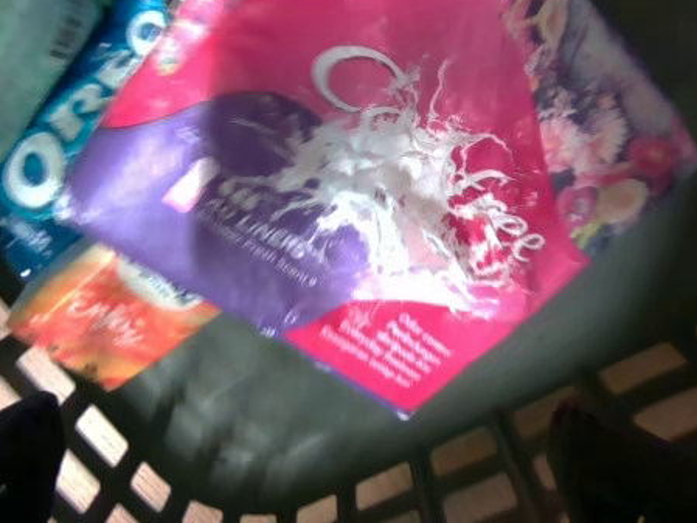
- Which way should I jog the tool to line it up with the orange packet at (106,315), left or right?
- Left
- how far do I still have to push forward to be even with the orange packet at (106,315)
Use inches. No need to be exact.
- Approx. 3 inches
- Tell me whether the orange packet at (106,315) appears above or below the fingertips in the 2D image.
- Above
